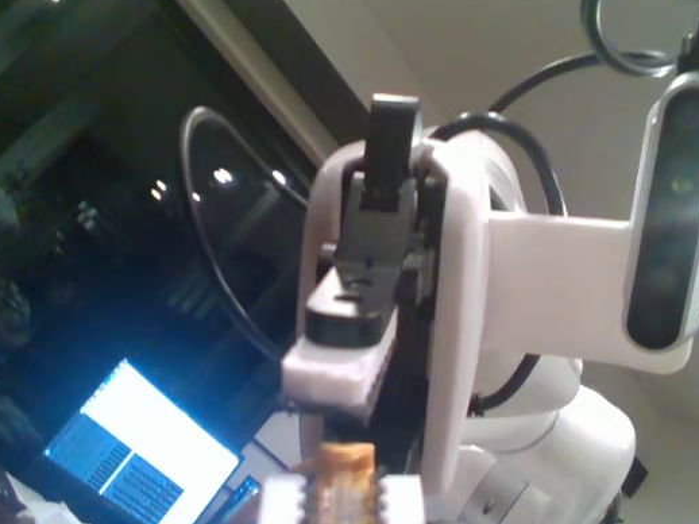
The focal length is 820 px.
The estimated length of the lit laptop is 0.4m.
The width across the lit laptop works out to 0.3m.
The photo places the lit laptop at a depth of 2.0m.
